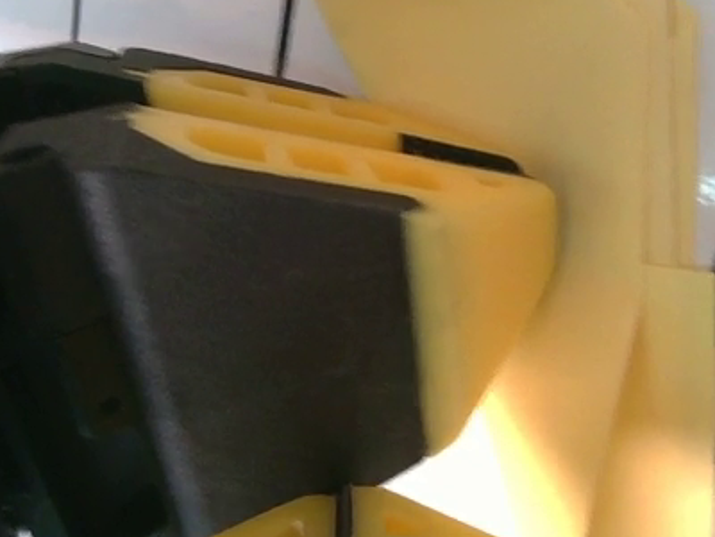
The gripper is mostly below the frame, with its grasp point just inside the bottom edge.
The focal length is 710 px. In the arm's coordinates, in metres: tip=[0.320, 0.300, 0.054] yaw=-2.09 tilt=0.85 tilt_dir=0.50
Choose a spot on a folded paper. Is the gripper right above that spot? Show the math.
Folded paper: pixel (562, 49)
Where the gripper would land: (518, 451)
Error right in the picture: about 0.010 m
Error up in the picture: about 0.068 m
Picture right, in the arm's axes = (cos(yaw), sin(yaw)) = (cos(-2.09), sin(-2.09)) = (-0.496, -0.868)
Picture up, in the arm's axes = (-sin(yaw), cos(yaw)) = (0.868, -0.496)
Move = error right * picture right + error up * picture up = 0.010 * (-0.496, -0.868) + 0.068 * (0.868, -0.496) = (0.054, -0.042) m
Target = tip + move = (0.320, 0.300) + (0.054, -0.042) = (0.374, 0.258) m
Distance to move = sqrt(0.054^2 + (-0.042)^2) = 0.068 m
Lined up (within 0.02 m)? 0.068 >= 0.02, so no
